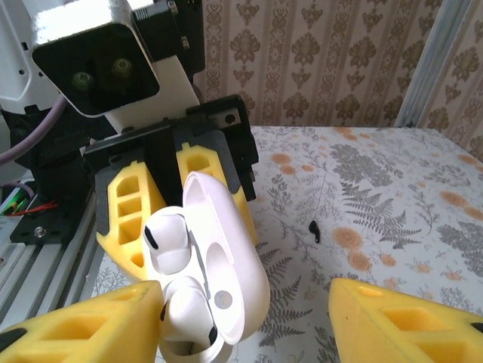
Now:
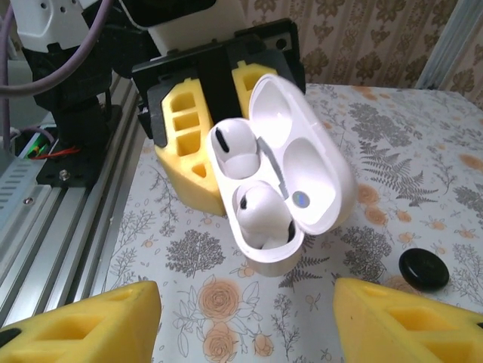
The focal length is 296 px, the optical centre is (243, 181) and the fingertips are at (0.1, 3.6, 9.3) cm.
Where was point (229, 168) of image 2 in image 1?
[159, 263]
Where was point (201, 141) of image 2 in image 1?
[141, 228]
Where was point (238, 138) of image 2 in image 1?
[167, 235]
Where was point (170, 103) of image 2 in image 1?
[116, 188]
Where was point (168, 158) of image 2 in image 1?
[109, 246]
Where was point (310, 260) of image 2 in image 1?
[292, 313]
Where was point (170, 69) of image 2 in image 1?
[122, 149]
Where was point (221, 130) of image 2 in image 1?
[150, 228]
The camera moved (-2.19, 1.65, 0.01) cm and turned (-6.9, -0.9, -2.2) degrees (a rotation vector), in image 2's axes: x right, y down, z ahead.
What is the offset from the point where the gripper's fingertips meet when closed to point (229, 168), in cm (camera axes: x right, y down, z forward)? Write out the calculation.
In image 1: (159, 263)
Lens distortion: small
With the camera's turn undone = (159, 263) rotated by (6.9, 0.9, 2.2) degrees = (164, 222)
Parallax in x = 164 - 229 = -65 px
Pixels from centre = 164 - 243 = -79 px
Depth = (focal length · move right - pixels from centre · move ahead) / parallax = (296 · (-2.19) - (-79) · 0.01) / (-65) = (-648.24 - (-0.79)) / (-65) = -647.45 / (-65) = 10.0 cm
Right of the camera = (x - centre x) · depth / focal length = (229 - 243) · 10.0 / 296 = -0.5 cm
Down from the camera = (y - centre y) · depth / focal length = (168 - 181) · 10.0 / 296 = -0.4 cm
Offset = (right, down, depth) - fingertips = (-0.5, -0.4, 10.0) - (0.1, 3.6, 9.3) = (-0.6, -4.0, 0.7) cm
Would the fingertips close on that exact spot? no
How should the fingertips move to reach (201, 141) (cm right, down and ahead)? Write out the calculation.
In image 1: (141, 228)
Lens distortion: small
With the camera's turn undone = (141, 228) rotated by (6.9, 0.9, 2.2) degrees = (146, 188)
Parallax in x = 146 - 201 = -55 px
Pixels from centre = 146 - 243 = -97 px
Depth = (focal length · move right - pixels from centre · move ahead) / parallax = (296 · (-2.19) - (-97) · 0.01) / (-55) = (-648.24 - (-0.97)) / (-55) = -647.27 / (-55) = 11.8 cm
Right of the camera = (x - centre x) · depth / focal length = (201 - 243) · 11.8 / 296 = -1.7 cm
Down from the camera = (y - centre y) · depth / focal length = (141 - 181) · 11.8 / 296 = -1.6 cm
Offset = (right, down, depth) - fingertips = (-1.7, -1.6, 11.8) - (0.1, 3.6, 9.3) = (-1.8, -5.2, 2.5) cm
Would the fingertips close on that exact spot? no
